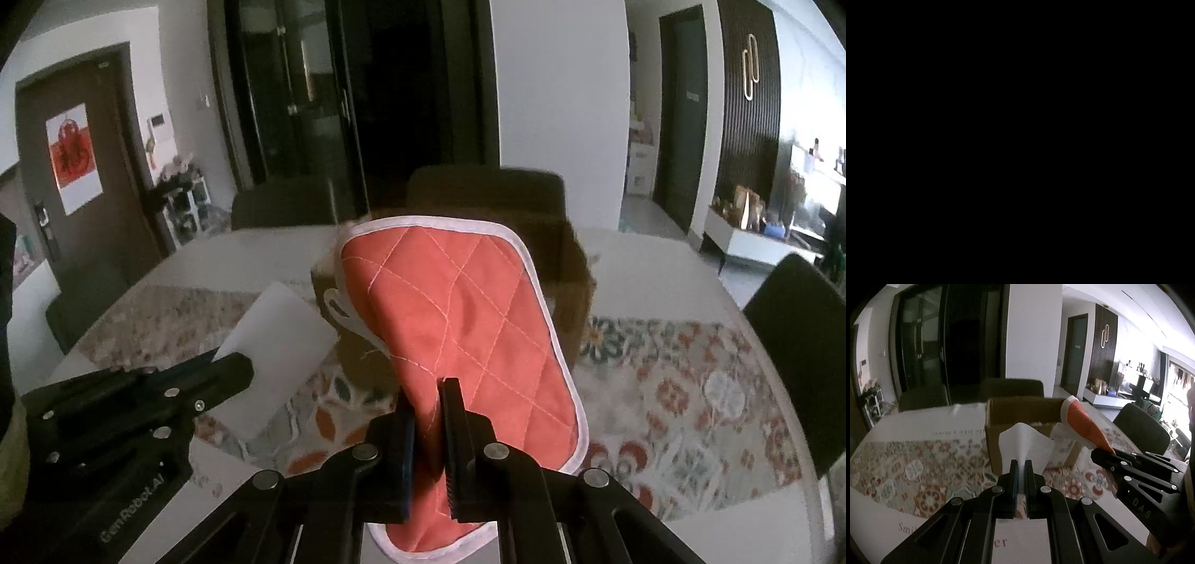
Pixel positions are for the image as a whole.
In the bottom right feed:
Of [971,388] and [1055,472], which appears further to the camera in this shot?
[971,388]

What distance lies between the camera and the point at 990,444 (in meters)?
0.26

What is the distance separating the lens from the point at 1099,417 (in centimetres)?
62.6

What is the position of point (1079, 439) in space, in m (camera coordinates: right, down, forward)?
(0.067, 0.010, 0.142)

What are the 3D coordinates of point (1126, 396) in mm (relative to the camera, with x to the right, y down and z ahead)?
(2637, -861, 2460)

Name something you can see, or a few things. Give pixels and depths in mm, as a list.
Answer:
- patterned tile-print tablecloth (914, 467): 308 mm

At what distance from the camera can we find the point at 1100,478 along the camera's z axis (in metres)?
0.32

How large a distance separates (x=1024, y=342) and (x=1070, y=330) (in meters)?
2.55

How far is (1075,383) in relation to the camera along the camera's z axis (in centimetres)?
293.2

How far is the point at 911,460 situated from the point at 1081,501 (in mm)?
484

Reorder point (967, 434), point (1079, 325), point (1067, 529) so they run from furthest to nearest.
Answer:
1. point (1079, 325)
2. point (967, 434)
3. point (1067, 529)

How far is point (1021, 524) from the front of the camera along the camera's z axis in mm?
228

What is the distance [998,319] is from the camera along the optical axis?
107.4 cm

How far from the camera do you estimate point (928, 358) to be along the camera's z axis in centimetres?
114.4

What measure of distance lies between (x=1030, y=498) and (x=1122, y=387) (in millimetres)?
3680

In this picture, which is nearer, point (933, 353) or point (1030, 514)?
point (1030, 514)

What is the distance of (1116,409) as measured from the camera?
2.49 m

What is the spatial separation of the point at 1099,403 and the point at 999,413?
2509 mm
